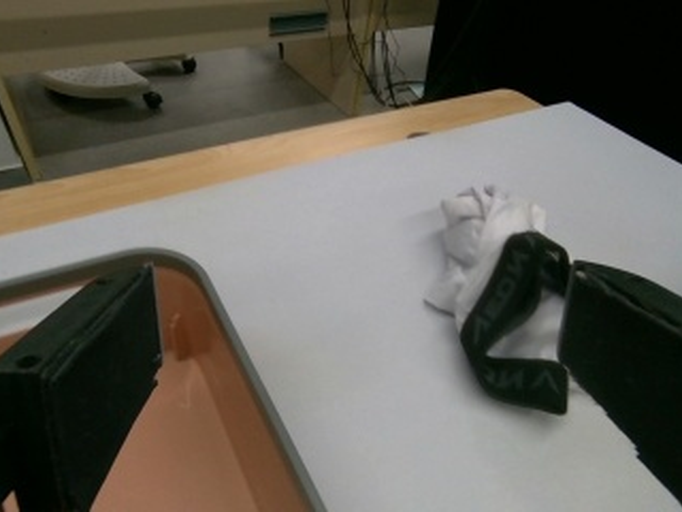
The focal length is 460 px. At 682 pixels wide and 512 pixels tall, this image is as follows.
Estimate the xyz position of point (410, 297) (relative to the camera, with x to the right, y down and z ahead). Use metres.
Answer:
(0.054, 0.033, 0.372)

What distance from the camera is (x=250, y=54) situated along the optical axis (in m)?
2.22

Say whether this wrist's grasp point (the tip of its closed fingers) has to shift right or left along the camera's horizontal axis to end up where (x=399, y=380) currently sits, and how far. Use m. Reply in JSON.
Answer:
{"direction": "right", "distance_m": 0.037}

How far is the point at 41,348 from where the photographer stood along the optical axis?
0.06m

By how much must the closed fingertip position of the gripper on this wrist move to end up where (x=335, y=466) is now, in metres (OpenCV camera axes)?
(-0.006, 0.115, 0.154)

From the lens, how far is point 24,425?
56 mm

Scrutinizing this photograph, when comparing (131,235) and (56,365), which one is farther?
(131,235)

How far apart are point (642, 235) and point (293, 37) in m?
1.41

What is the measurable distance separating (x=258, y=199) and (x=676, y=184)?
48.6 cm

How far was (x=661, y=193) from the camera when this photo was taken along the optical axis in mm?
544

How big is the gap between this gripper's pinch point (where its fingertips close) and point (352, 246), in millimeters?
294

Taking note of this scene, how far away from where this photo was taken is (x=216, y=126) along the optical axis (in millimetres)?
1687

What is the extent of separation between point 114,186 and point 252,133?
1300mm

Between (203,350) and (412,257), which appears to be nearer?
(203,350)

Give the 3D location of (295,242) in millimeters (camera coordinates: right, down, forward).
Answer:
(-40, -12, 401)

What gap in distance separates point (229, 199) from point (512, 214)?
24.7 centimetres

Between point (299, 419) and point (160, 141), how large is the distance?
4.939 ft

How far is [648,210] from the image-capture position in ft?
1.69

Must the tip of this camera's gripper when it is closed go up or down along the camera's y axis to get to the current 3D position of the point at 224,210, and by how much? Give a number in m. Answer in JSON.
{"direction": "up", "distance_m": 0.049}

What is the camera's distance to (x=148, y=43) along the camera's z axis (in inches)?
52.76

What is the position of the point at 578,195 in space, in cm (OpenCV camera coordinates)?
(25.7, -6.6, 51.9)

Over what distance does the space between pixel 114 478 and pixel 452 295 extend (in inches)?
9.99

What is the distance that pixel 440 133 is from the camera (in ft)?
1.89

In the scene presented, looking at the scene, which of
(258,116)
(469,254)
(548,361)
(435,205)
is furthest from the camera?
(258,116)

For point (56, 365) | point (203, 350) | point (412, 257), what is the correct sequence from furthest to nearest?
point (412, 257) > point (203, 350) > point (56, 365)

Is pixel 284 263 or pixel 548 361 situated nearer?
pixel 548 361

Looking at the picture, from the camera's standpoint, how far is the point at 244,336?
0.32m
